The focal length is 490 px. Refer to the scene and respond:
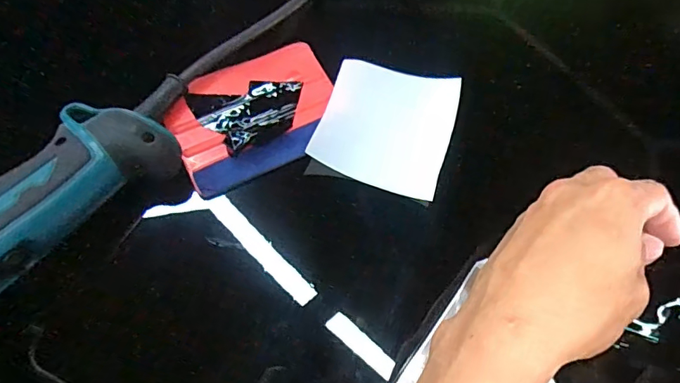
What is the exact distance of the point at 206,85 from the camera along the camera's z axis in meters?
0.280

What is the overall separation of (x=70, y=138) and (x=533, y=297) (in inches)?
8.77

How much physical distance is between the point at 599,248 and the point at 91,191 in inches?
9.13

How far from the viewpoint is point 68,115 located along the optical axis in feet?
0.827

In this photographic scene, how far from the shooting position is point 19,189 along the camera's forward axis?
0.216m

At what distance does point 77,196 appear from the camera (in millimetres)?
231

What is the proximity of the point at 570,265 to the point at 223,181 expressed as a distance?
0.576ft

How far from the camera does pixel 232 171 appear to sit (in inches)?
10.64

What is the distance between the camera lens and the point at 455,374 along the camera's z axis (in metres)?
0.187

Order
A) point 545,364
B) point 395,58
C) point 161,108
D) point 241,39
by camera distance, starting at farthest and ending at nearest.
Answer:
point 395,58 → point 241,39 → point 161,108 → point 545,364

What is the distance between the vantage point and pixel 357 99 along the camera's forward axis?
0.286m

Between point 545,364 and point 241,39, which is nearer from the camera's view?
point 545,364

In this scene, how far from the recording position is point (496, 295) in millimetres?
200

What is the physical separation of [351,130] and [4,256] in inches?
7.02

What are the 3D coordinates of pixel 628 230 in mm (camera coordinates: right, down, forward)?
(120, 16, 203)

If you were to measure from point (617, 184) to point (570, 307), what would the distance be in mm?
68

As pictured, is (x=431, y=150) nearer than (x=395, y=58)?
Yes

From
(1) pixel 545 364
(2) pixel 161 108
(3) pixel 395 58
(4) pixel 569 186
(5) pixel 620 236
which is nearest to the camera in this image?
(1) pixel 545 364

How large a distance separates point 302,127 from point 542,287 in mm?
156

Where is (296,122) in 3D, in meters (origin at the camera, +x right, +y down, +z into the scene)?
(-0.025, -0.040, 0.283)

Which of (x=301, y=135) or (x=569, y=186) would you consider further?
(x=301, y=135)

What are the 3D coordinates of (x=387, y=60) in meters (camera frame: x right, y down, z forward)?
(0.058, -0.159, 0.595)

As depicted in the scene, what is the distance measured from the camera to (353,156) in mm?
279
